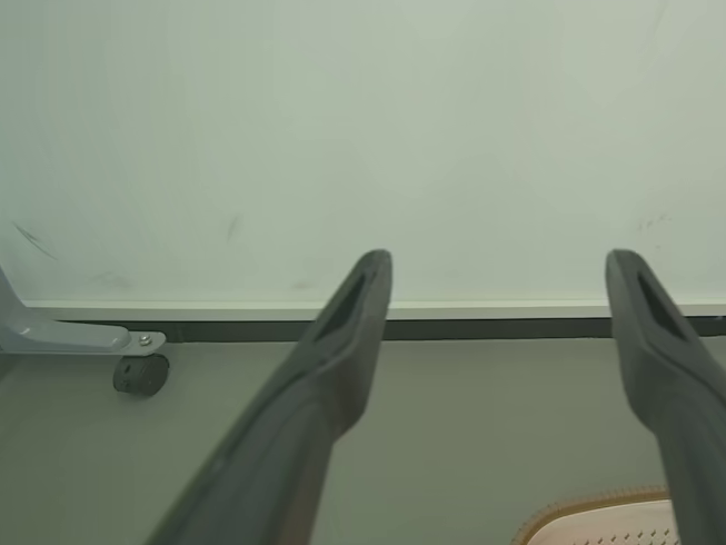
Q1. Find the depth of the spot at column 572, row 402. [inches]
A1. About 27.9 in.

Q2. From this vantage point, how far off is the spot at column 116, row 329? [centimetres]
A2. About 81.9 cm.

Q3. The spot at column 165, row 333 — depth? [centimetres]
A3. About 88.4 cm.

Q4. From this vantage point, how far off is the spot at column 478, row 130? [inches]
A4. About 25.8 in.

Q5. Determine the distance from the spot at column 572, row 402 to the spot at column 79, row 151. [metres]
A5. About 0.712 m.

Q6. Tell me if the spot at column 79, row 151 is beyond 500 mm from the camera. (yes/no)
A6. Yes.

